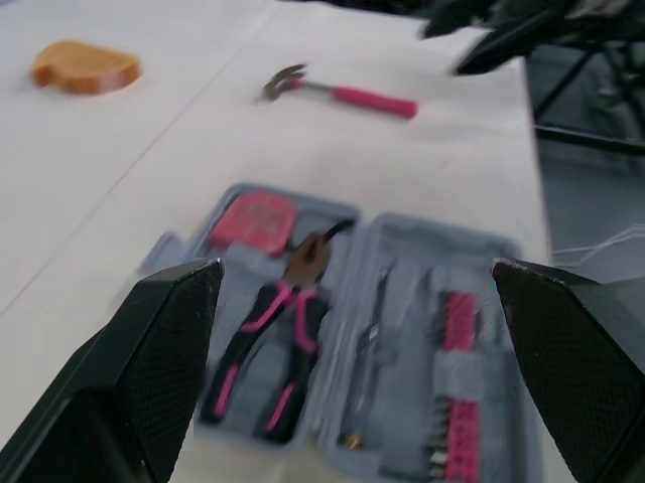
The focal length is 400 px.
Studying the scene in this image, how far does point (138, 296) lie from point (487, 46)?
309 millimetres

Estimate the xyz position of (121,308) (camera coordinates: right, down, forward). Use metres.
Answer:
(-0.035, 0.012, 0.068)

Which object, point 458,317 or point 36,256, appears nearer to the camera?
point 458,317

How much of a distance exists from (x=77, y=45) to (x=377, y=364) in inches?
20.45

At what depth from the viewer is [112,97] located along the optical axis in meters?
0.474

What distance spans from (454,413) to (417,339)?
0.169ft

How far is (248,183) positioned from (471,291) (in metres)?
0.202

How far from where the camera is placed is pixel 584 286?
73 mm

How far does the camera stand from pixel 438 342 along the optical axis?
265mm

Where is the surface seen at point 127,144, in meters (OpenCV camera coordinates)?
(-0.205, -0.101, 0.414)

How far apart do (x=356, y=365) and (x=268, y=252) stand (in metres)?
0.108

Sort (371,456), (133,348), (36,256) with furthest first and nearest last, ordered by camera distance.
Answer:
1. (36,256)
2. (371,456)
3. (133,348)

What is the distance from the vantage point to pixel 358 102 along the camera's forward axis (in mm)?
466

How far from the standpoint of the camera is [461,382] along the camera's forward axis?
0.795ft

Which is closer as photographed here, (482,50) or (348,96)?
(482,50)

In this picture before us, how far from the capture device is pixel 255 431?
226mm

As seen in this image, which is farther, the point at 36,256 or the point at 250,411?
the point at 36,256

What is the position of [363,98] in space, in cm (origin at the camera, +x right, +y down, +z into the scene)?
(4.7, -16.7, 46.4)

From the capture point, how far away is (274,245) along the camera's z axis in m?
0.306

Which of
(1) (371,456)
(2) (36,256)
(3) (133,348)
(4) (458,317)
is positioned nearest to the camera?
(3) (133,348)

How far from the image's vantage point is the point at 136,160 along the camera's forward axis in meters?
0.396

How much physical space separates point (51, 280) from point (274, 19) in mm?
527

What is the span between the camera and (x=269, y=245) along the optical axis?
306mm
